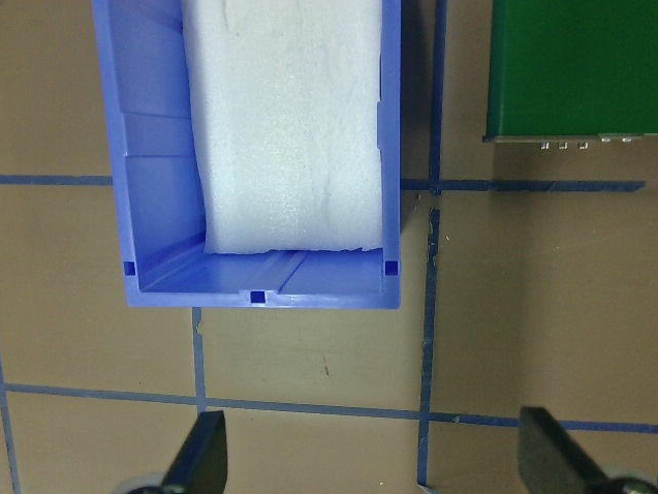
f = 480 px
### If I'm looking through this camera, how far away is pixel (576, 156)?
43 centimeters

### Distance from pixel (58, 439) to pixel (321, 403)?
32 centimeters

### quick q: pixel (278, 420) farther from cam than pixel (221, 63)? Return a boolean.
True

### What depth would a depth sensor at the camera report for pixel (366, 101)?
41 centimeters

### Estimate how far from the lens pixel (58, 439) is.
55 centimeters

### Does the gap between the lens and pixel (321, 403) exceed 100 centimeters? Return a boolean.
False

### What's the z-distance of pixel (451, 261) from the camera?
46 centimeters

